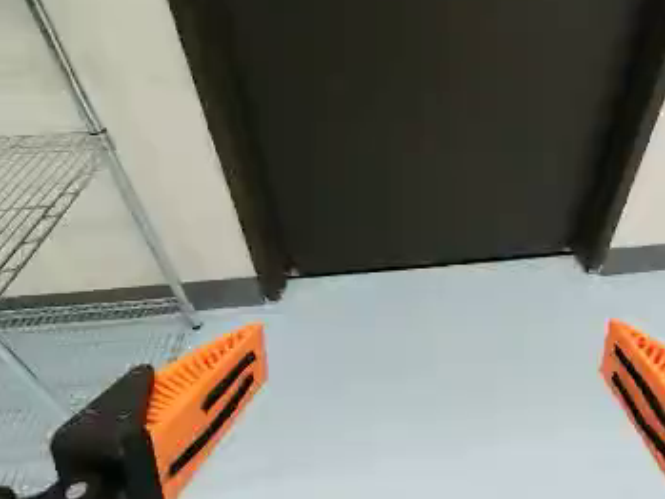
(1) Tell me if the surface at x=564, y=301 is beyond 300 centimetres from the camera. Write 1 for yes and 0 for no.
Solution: 0
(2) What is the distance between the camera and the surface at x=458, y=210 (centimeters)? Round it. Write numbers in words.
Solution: one hundred nineteen centimetres
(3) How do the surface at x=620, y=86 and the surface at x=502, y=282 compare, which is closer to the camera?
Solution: the surface at x=620, y=86
